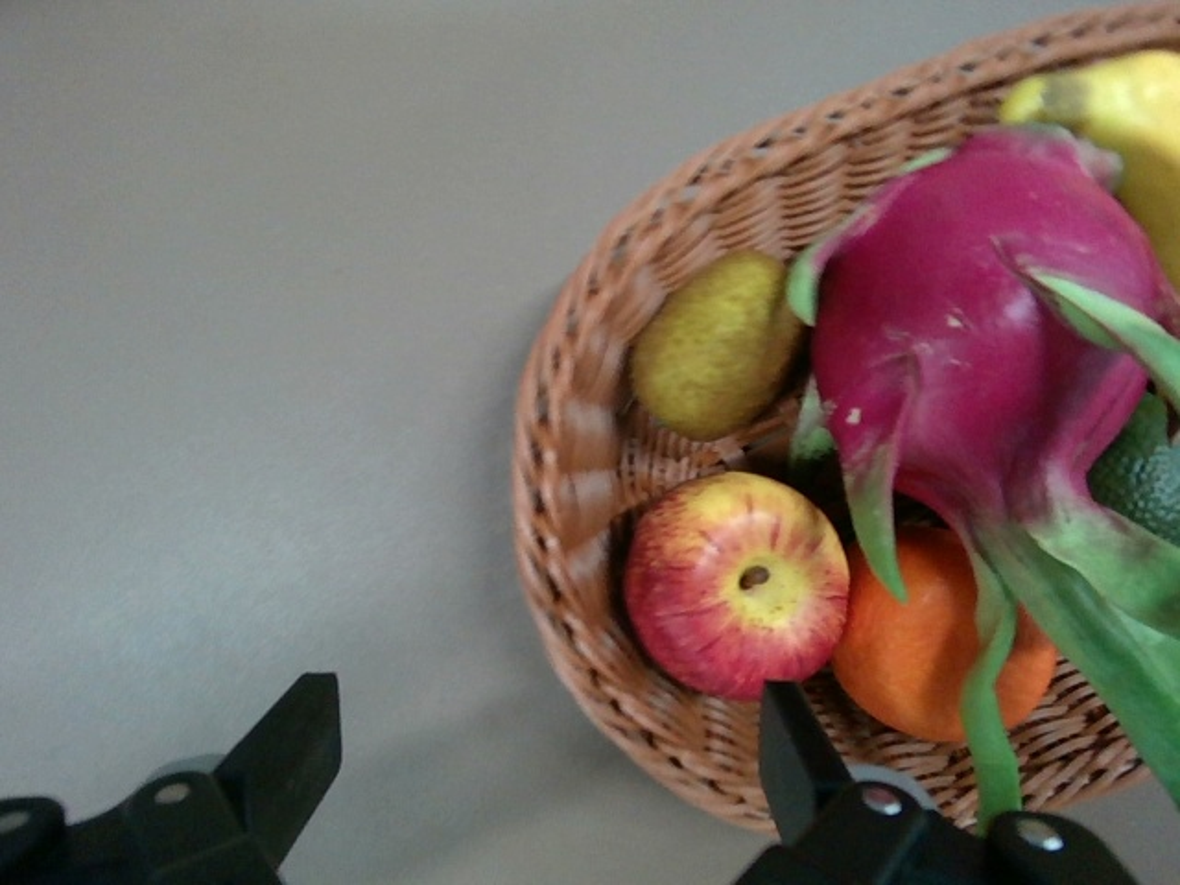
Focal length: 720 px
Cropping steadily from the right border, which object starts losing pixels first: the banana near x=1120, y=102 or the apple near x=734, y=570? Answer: the banana
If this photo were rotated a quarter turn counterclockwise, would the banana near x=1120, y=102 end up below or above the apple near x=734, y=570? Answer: above
